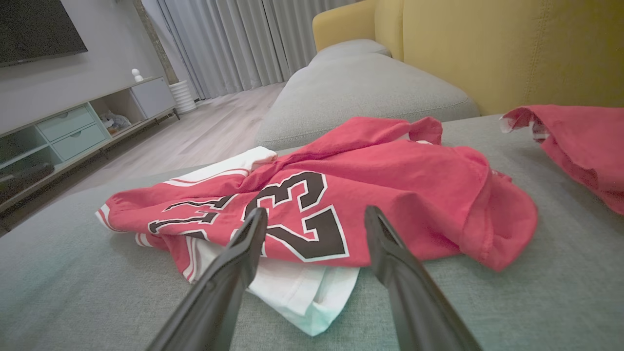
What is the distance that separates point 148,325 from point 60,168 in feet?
7.06

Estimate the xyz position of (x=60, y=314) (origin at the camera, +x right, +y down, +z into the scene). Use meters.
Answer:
(-0.218, 0.104, 0.196)

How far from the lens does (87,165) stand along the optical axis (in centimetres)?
206.1

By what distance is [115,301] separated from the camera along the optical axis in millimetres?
193

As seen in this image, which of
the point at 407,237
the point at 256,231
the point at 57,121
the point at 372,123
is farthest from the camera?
the point at 57,121

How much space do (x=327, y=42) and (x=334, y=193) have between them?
2.74 metres

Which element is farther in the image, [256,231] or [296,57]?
[296,57]

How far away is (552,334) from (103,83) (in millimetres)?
3246

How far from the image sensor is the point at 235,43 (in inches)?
126.62

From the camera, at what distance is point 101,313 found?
0.19 m

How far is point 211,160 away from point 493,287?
5.136 feet

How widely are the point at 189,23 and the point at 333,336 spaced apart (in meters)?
4.15

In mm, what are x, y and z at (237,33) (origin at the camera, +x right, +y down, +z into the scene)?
(-1001, -2141, 3148)

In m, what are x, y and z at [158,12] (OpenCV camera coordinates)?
(-2.026, -2.399, 3.051)

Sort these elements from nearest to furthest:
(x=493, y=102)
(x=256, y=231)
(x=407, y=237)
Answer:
(x=256, y=231) < (x=407, y=237) < (x=493, y=102)

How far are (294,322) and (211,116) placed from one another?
2.75 meters

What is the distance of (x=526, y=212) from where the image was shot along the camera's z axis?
6.11 inches

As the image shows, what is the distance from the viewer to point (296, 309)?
14.5 cm

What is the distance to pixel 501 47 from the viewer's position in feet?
1.51

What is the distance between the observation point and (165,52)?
118.13 inches

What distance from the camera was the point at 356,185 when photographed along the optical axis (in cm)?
18.5

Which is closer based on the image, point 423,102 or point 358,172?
point 358,172

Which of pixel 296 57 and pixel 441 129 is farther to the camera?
pixel 296 57
